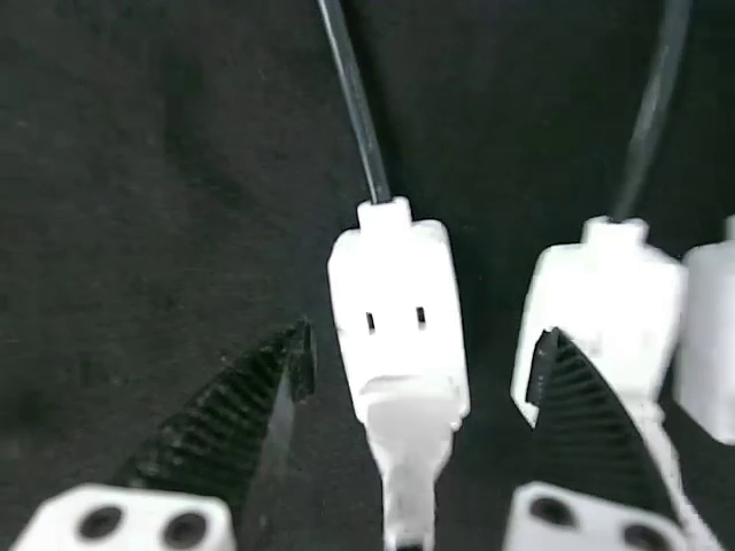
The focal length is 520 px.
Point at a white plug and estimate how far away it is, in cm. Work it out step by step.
Pixel: (392, 266)
Endpoints: (350, 383), (466, 365)
Apparent size = √((466 - 350)² + (383 - 365)²) = 117 px
Physical size ≈ 2.8 cm
Depth = focal length × physical size / apparent size = 520 × 2.8 / 117 = 12.4 cm
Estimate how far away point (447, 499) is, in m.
0.16
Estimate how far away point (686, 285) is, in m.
0.13
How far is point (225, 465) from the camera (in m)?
0.09
